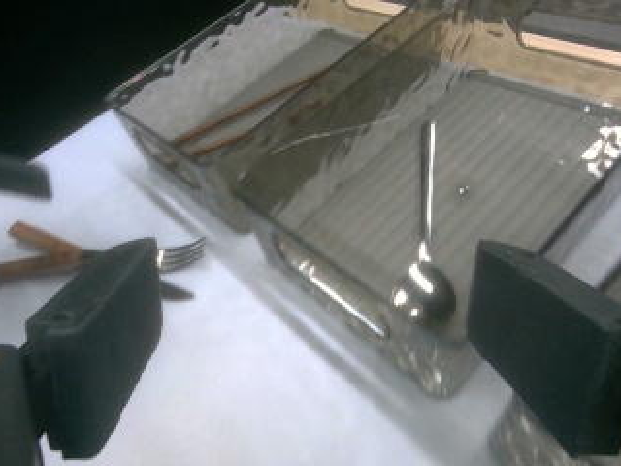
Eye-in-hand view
From the camera, how far is the spoon @ (425, 263) in inches?
Answer: It's roughly 10.8 in from the lens.
Depth-wise, the spot at (262, 150) or the spot at (72, 323): which comes first?
Answer: It's the spot at (72, 323).
Estimate the camera's range to the spot at (495, 30). (Unit: inches)
Answer: 13.6 in, roughly.
How far do you reckon the spoon @ (425, 263) is from the spot at (495, 30) in inches?
Answer: Best guess: 8.1 in.
How far back from the lens is the spot at (581, 179) in inches?
Answer: That's 11.7 in.
How far away from the viewer does the spot at (336, 127) sit in inches?
Answer: Roughly 11.5 in from the viewpoint.
From where the camera sits, does the spot at (202, 424) lie nearer than the spot at (391, 239)? True or false?
Answer: True
So how far is the spot at (72, 323) from the spot at (202, 424) in inches?
Answer: ~8.1 in
